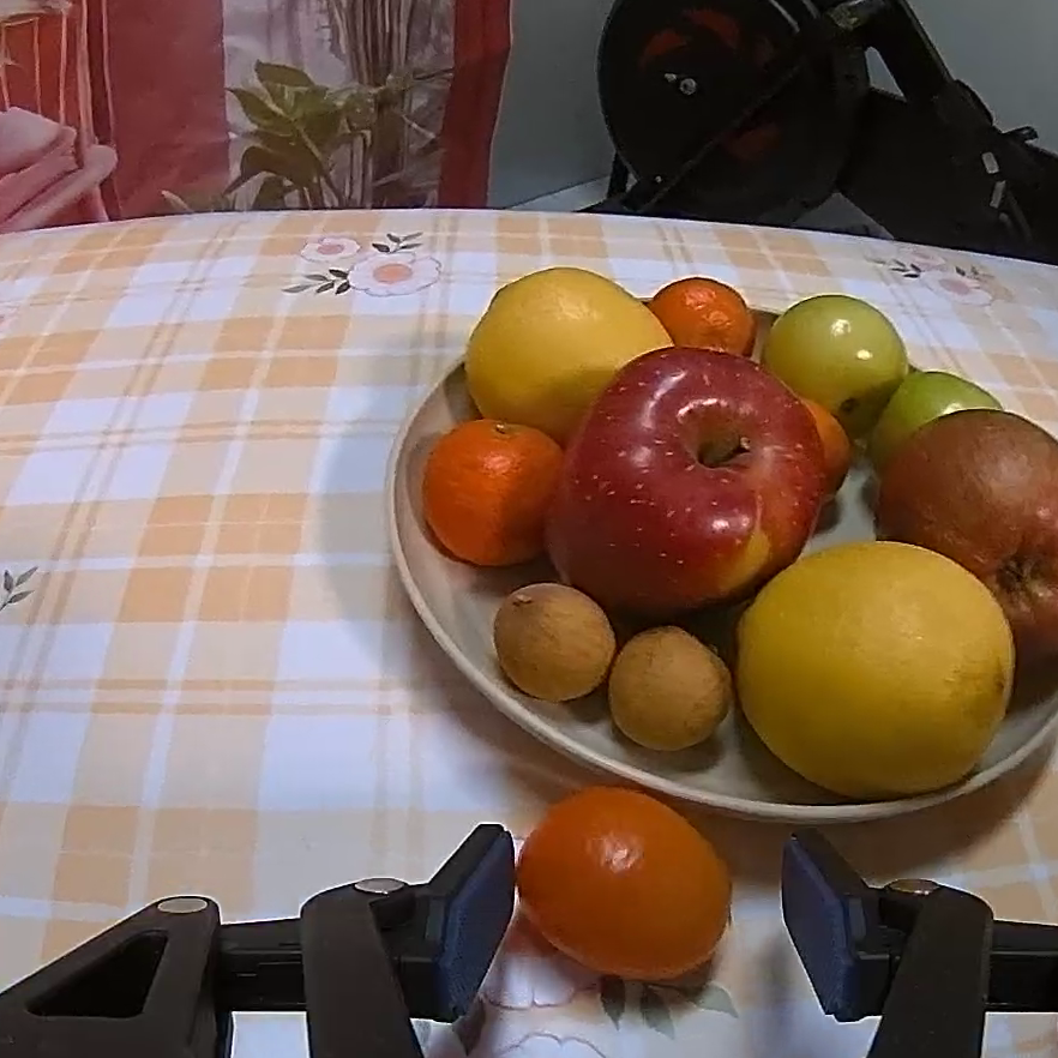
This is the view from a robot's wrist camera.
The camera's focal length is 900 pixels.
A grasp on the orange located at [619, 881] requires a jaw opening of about 41 mm.
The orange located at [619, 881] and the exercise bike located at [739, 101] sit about 1295 mm from each other.
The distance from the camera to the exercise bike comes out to 1142 mm.
